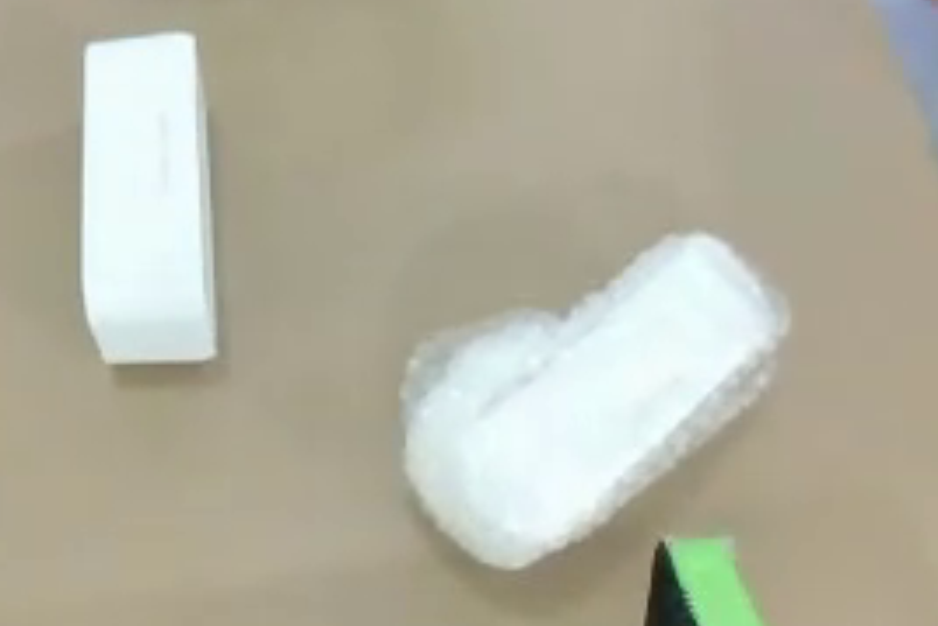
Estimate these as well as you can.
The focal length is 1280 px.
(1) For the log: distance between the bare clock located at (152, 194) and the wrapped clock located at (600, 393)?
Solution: 7.5 inches
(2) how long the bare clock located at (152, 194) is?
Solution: 5.5 inches
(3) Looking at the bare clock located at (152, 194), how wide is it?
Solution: 2.0 inches
